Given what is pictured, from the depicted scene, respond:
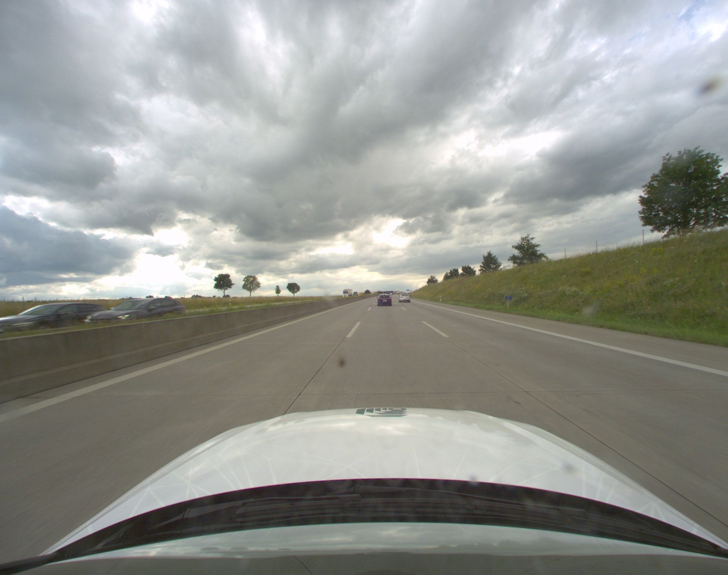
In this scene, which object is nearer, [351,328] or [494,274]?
[351,328]

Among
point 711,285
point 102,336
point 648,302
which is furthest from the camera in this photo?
point 648,302

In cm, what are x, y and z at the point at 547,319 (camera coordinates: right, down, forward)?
(959, 166, 1566)

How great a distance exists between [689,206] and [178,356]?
1375 inches

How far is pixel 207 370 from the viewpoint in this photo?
6.41 meters

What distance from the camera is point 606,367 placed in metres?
5.82

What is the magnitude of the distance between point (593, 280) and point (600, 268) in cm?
202

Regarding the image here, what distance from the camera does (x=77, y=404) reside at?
455 cm

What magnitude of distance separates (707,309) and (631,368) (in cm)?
1045

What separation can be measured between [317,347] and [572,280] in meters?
24.5

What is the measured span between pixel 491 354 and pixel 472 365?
56.1 inches

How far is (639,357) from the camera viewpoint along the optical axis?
257 inches

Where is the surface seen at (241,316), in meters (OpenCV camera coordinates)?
(-5.02, 1.18, 12.94)

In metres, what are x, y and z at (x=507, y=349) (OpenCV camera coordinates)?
(3.74, 1.58, 7.83)

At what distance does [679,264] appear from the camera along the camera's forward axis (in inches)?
681

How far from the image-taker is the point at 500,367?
595 centimetres

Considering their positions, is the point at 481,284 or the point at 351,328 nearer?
the point at 351,328

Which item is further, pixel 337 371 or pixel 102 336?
pixel 102 336

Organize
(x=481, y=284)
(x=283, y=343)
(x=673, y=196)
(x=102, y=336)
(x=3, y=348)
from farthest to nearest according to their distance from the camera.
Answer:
(x=481, y=284), (x=673, y=196), (x=283, y=343), (x=102, y=336), (x=3, y=348)

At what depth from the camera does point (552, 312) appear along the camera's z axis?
17.7 m

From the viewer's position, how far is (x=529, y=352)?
24.2ft

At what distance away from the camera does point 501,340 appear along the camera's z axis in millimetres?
9309

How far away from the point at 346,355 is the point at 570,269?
27.6m
